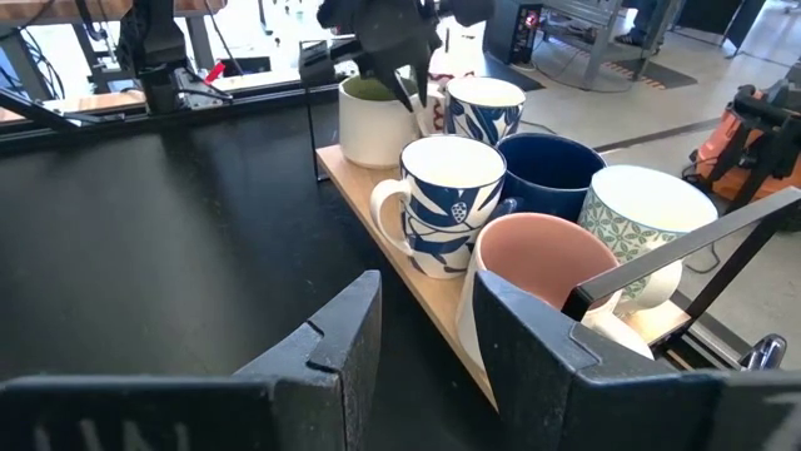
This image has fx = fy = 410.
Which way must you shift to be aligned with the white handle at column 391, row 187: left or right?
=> left
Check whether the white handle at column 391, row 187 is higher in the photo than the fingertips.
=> yes
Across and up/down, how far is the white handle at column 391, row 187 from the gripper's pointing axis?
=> left by 1.5 cm, down by 2.4 cm
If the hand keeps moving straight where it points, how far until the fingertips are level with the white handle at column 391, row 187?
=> 20.0 cm
